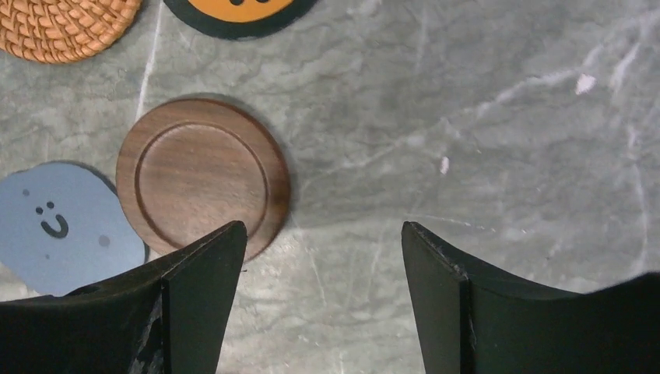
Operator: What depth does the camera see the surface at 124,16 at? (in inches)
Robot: 6.0
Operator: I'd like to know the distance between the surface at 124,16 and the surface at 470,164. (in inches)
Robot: 7.0
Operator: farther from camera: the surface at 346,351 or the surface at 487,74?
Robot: surface at 346,351
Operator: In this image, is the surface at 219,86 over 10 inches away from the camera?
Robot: no
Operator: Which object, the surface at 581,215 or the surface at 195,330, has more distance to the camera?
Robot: surface at 581,215
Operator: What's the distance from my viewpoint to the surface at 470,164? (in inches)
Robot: 6.7
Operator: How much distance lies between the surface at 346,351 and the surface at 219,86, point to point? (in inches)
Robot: 6.4
